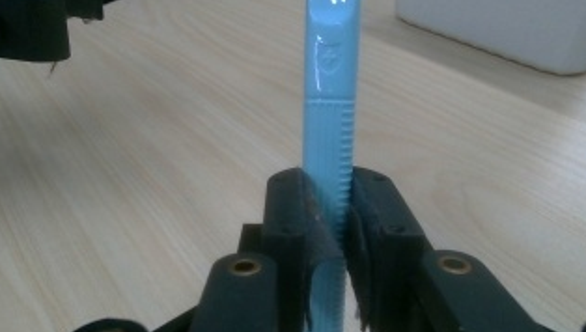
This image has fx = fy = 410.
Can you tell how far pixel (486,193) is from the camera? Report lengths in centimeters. Approximately 19.1cm.
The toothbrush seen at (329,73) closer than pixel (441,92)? Yes
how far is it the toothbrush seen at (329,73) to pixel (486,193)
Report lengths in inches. It's about 5.7in.
